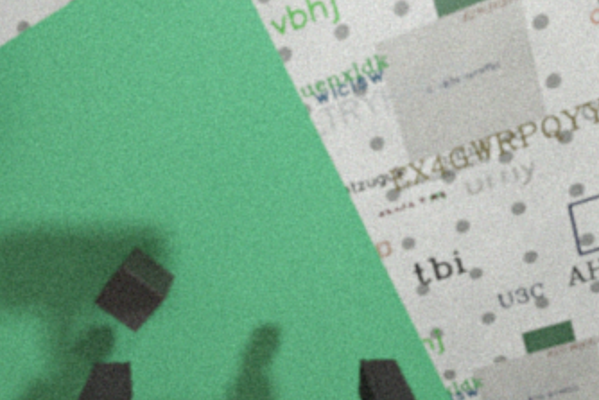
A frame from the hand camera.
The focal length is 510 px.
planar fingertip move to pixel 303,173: Right by 0.034 meters, up by 0.038 meters
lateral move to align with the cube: Left by 0.059 meters
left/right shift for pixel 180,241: Left by 0.037 meters
